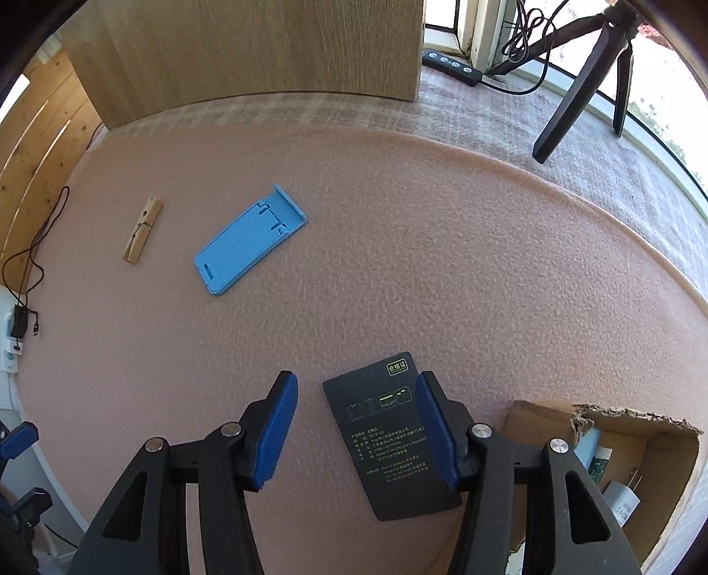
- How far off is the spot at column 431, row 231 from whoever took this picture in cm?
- About 15.5 cm
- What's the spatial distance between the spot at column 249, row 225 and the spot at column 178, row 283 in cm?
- About 6.9 cm
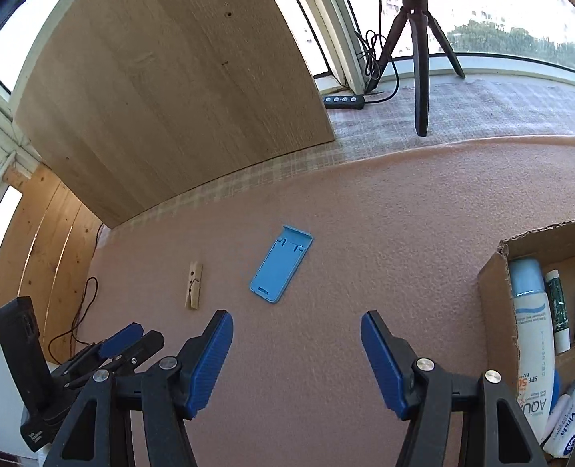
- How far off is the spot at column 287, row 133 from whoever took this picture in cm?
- About 30.9 cm
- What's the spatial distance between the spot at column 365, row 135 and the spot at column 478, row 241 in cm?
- About 19.2 cm
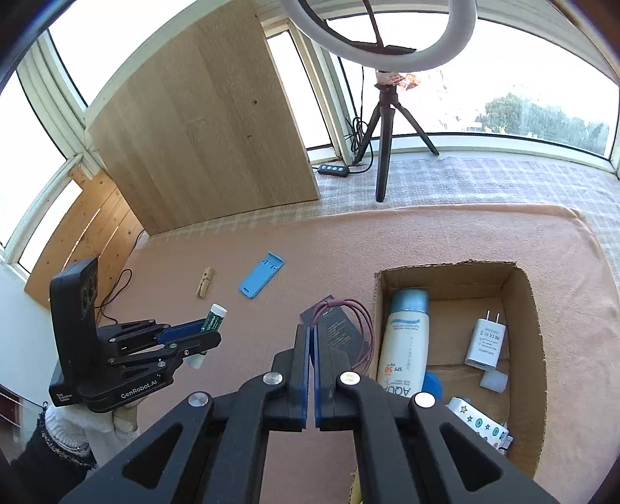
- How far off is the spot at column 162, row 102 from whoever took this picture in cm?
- About 31.6 cm
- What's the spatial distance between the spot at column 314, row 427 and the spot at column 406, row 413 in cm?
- About 21.2 cm
